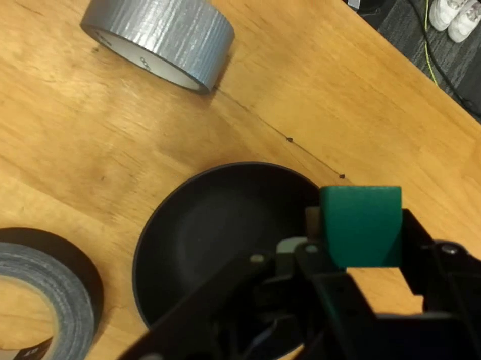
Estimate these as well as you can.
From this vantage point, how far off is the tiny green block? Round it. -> Estimated at 15 cm.
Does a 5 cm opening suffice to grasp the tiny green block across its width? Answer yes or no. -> yes
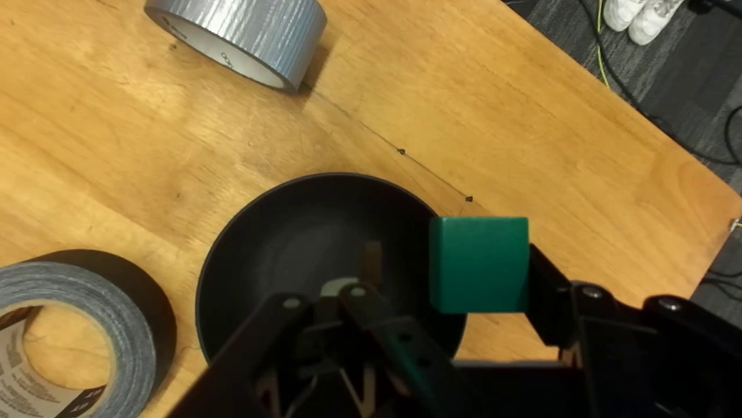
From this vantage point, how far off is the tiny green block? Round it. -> Estimated at 16 cm.
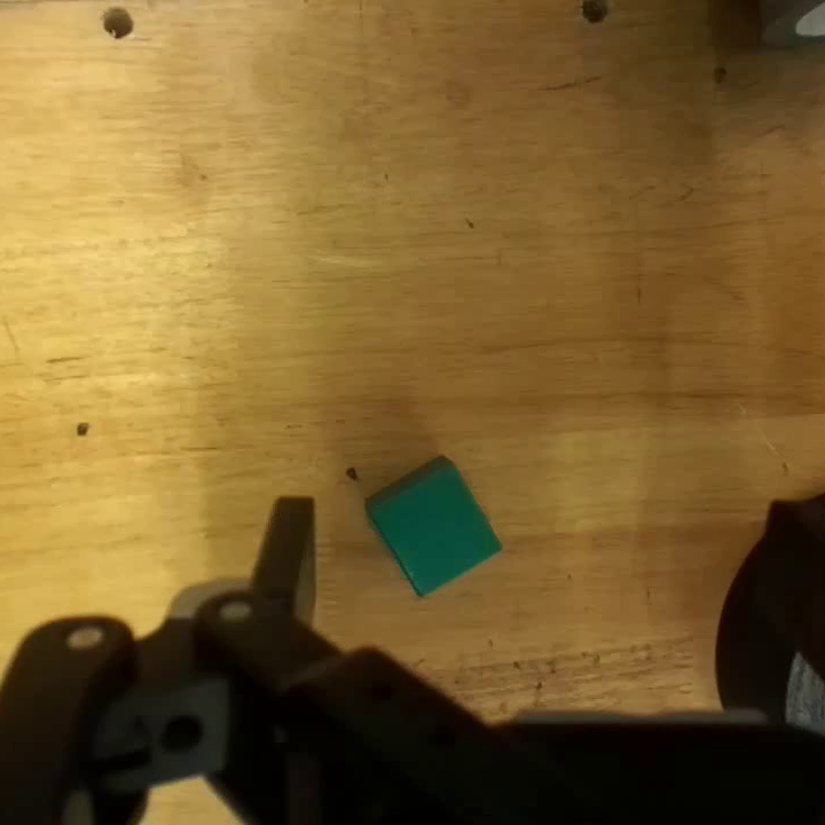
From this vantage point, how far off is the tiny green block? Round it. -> Estimated at 27 cm.
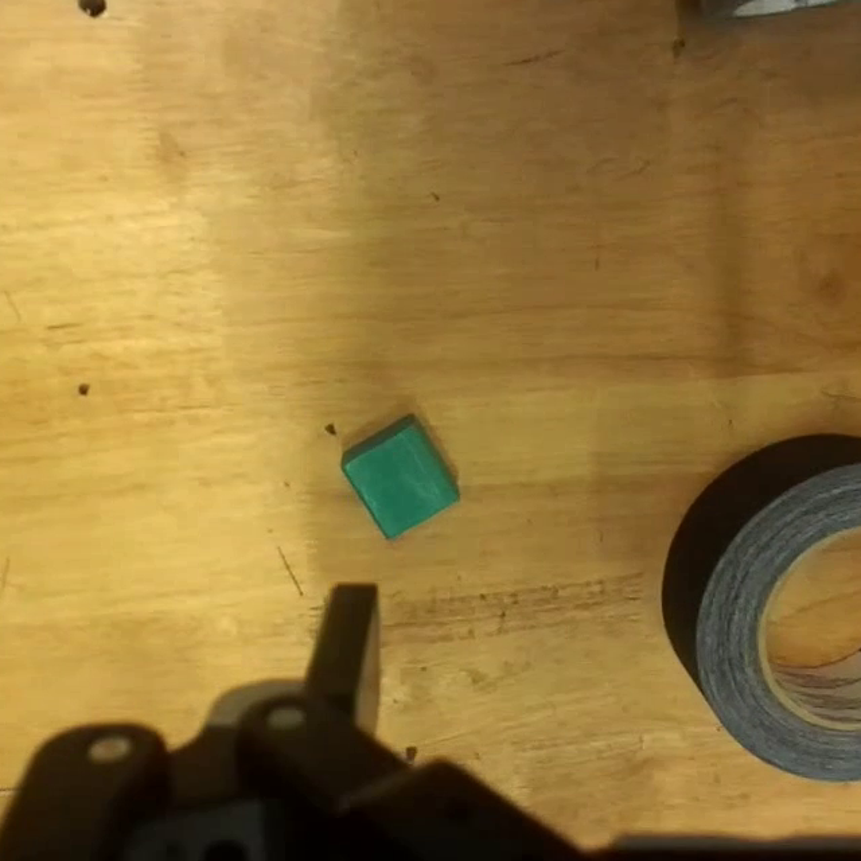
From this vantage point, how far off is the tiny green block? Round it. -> Estimated at 36 cm.
